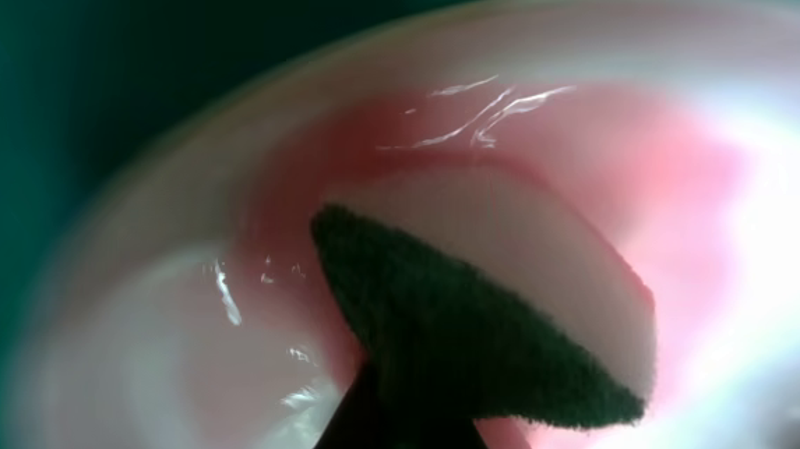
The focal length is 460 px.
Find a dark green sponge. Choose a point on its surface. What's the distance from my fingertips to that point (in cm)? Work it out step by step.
Where the fingertips would meet: pixel (394, 384), depth ≈ 9.5 cm
Dark green sponge: pixel (473, 356), depth ≈ 8.1 cm
Ahead = object depth − fingertip depth = 8.1 − 9.5 = -1.4 cm
Right of the fingertips ≈ 1.4 cm
Down from the fingertips ≈ -1.0 cm
Total distance = √(ahead² + right² + down²) = √((-1.4)² + 1.4² + (-1.0)²) = 2.2 cm
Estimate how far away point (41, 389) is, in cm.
9.0
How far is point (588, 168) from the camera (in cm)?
7.9
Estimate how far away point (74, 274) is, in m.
0.082
